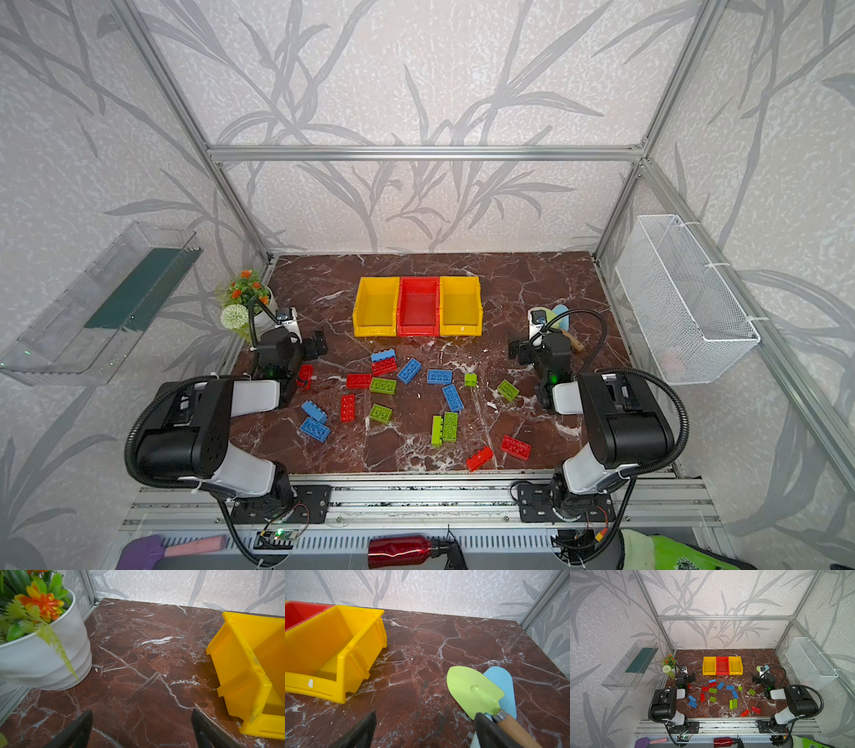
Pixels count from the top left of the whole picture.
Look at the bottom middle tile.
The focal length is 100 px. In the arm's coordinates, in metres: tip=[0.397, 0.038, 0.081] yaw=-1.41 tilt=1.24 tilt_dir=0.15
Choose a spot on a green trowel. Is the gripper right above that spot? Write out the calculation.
Green trowel: pixel (474, 688)
Where the gripper would land: (421, 734)
Error right in the image ≈ 0.091 m
Error up in the image ≈ 0.057 m
Image right, in the arm's axes = (cos(yaw), sin(yaw)) = (cos(-1.41), sin(-1.41)) = (0.160, -0.987)
Image up, in the arm's axes = (-sin(yaw), cos(yaw)) = (0.987, 0.160)
Move = error right × image right + error up × image up = 0.091 × (0.160, -0.987) + 0.057 × (0.987, 0.160) = (0.071, -0.081) m
Goal = tip + move = (0.397, 0.038) + (0.071, -0.081) = (0.468, -0.043) m
Length of the move = √(0.071² + (-0.081)²) = 0.108 m
Lined up (within 0.02 m)? 0.108 ≥ 0.02, so no
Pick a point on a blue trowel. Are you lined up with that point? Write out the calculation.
Blue trowel: pixel (504, 681)
Where the gripper would land: (421, 734)
Error right in the image ≈ 0.149 m
Error up in the image ≈ 0.070 m
Image right, in the arm's axes = (cos(yaw), sin(yaw)) = (cos(-1.41), sin(-1.41)) = (0.160, -0.987)
Image up, in the arm's axes = (-sin(yaw), cos(yaw)) = (0.987, 0.160)
Move = error right × image right + error up × image up = 0.149 × (0.160, -0.987) + 0.070 × (0.987, 0.160) = (0.093, -0.136) m
Goal = tip + move = (0.397, 0.038) + (0.093, -0.136) = (0.490, -0.098) m
Length of the move = √(0.093² + (-0.136)²) = 0.165 m
Lined up (within 0.02 m)? 0.165 ≥ 0.02, so no
